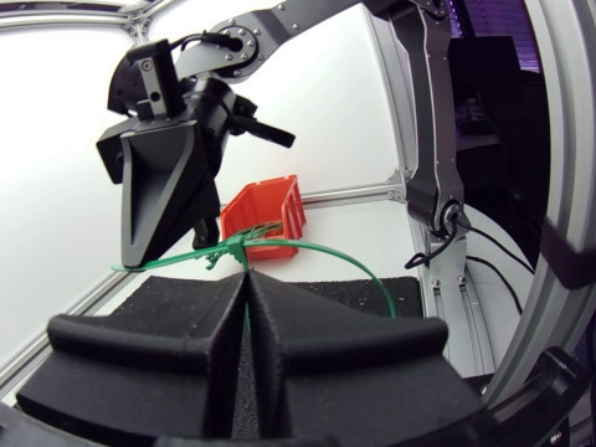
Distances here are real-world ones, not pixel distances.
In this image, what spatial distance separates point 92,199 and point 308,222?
582 millimetres

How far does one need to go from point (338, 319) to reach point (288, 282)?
48.0 cm

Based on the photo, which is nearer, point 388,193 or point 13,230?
point 13,230

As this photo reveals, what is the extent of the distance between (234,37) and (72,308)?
0.660 m

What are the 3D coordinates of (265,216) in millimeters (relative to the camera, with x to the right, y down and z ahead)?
(-88, -18, 753)

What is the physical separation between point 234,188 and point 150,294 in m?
0.472

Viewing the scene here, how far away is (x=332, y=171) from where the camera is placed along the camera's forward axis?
2.640ft

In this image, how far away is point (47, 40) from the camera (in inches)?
15.32

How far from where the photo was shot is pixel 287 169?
83.3 cm

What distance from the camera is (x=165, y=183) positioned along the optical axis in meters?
0.136

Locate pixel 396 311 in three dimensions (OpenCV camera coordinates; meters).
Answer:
(0.146, 0.126, 0.379)

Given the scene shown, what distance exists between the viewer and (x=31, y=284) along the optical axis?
40.1 centimetres

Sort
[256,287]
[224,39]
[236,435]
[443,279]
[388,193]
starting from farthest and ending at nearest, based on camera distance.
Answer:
[388,193], [443,279], [236,435], [224,39], [256,287]

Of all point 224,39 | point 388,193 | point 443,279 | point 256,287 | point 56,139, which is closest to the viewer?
point 256,287

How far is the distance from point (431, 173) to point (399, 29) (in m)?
0.175

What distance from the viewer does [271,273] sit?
566mm

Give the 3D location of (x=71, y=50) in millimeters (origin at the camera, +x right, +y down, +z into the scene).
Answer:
(-601, -477, 472)

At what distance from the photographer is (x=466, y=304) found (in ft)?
1.053

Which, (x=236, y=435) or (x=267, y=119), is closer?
(x=236, y=435)

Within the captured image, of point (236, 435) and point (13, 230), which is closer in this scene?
point (236, 435)

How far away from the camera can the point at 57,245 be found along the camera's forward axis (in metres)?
0.482

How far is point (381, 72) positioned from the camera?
0.606 meters

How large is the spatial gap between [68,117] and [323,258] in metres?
0.718
